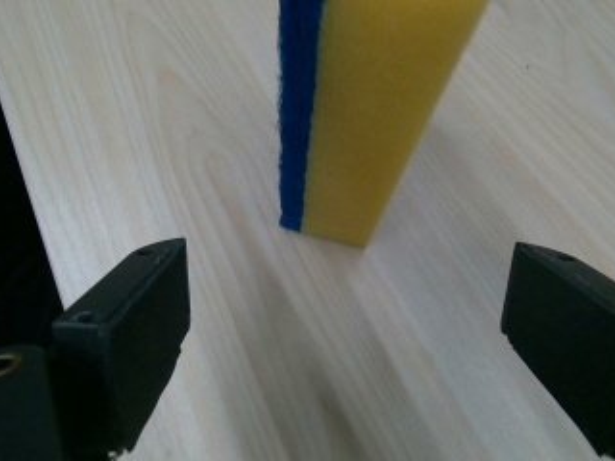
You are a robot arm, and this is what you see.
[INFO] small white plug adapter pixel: Not in this picture.
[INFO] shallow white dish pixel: Not visible.
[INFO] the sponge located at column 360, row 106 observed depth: 4 in.
